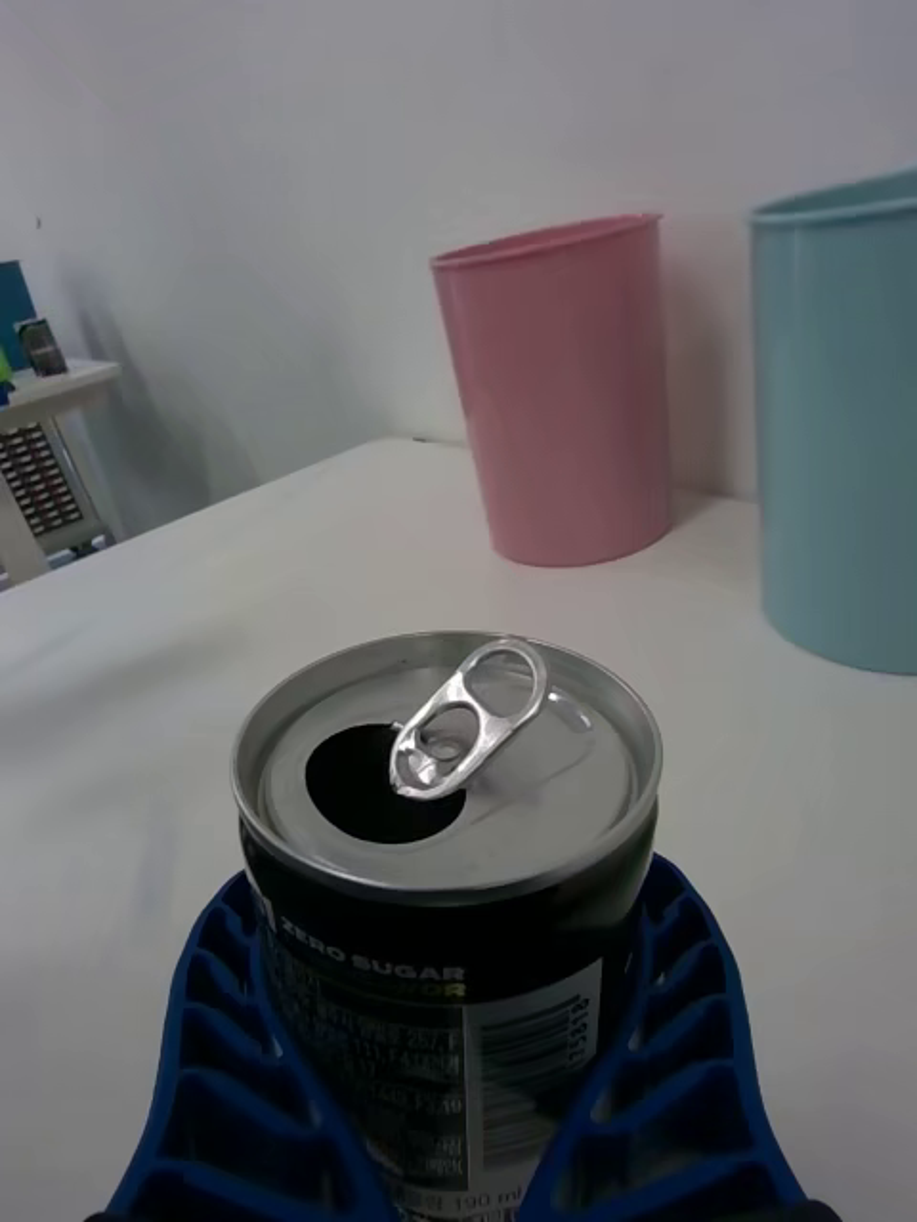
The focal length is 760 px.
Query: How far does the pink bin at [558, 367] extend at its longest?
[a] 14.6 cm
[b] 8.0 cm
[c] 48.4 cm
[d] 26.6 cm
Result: [d] 26.6 cm
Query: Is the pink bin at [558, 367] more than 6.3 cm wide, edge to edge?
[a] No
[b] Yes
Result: [b] Yes
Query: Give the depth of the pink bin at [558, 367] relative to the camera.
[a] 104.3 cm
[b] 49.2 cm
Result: [b] 49.2 cm
